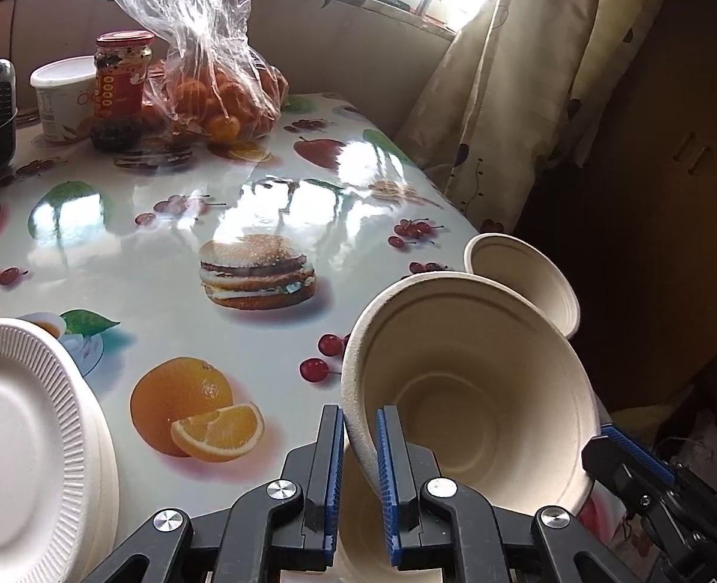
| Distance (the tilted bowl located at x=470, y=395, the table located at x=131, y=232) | 11.1 inches. |
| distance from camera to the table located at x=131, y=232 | 10.4 inches. |
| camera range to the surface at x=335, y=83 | 25.6 inches. |
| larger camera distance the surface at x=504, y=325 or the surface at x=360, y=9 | The surface at x=360, y=9. |
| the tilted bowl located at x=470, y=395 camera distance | 7.4 inches. |
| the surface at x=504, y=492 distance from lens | 6.0 inches. |
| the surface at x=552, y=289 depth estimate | 13.6 inches. |
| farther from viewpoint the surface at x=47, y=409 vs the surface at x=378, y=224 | The surface at x=378, y=224. |
